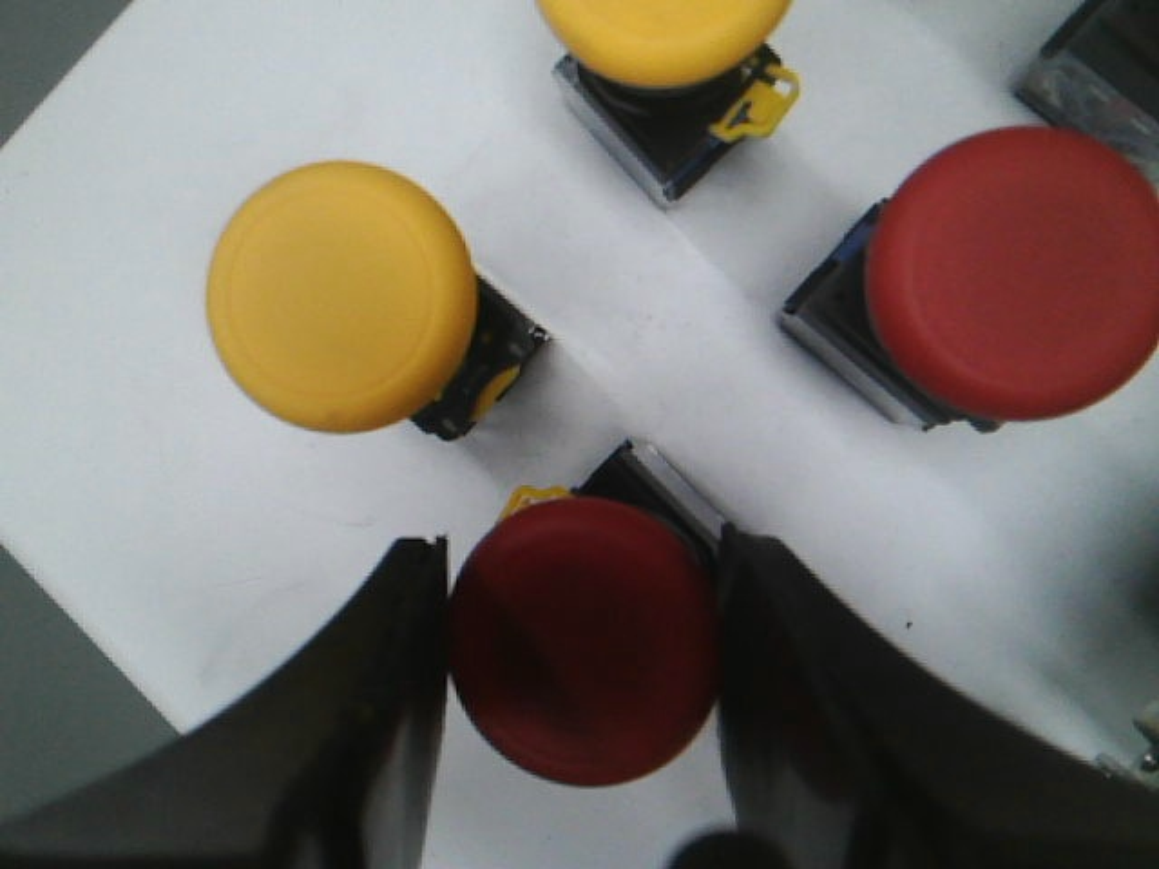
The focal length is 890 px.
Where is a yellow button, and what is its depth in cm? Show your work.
Location: (344, 299)
Opposite edges: (246, 202), (437, 393)
Apparent span = √((437 − 246)² + (393 − 202)²) = 270 px
Real span ≈ 3.8 cm
Distance = focal length × real span ÷ apparent span = 890 × 3.8 ÷ 270 = 12.5 cm
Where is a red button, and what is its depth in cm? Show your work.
Location: (1011, 270)
Opposite edges: (1012, 129), (1012, 419)
Apparent span = 419 − 129 = 290 px
Real span ≈ 3.8 cm
Distance = focal length × real span ÷ apparent span = 890 × 3.8 ÷ 290 = 11.7 cm
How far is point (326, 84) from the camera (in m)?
0.20
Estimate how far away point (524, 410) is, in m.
0.20
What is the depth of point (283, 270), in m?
0.12
